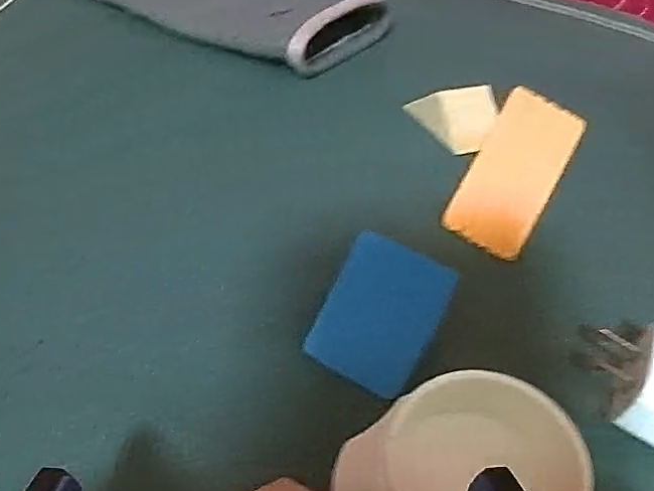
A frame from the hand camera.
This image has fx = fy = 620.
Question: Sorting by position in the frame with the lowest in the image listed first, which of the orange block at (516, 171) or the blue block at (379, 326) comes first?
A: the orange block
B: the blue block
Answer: B

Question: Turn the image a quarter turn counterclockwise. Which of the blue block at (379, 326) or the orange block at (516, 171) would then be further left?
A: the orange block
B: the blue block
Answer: A

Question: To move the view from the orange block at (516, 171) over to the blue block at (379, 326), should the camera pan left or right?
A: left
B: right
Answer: A

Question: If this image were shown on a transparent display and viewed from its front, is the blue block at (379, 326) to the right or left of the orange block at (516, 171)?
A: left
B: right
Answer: A

